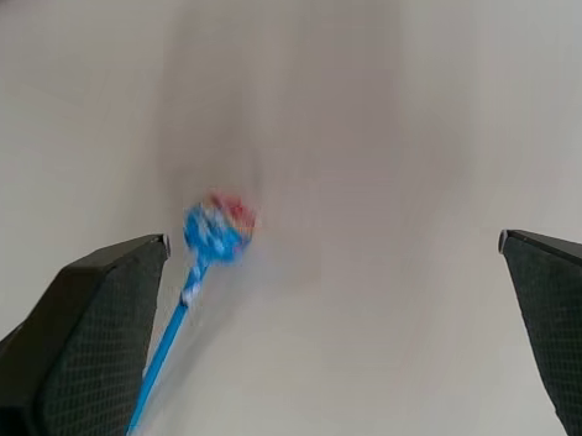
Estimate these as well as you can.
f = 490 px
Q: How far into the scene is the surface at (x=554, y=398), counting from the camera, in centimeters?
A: Somewhere near 8.1 centimeters.
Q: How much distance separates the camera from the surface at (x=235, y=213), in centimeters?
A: Roughly 16.6 centimeters from the viewpoint.
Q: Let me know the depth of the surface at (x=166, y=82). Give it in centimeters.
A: Around 19.5 centimeters.
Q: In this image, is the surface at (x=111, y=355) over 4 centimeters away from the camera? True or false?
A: True
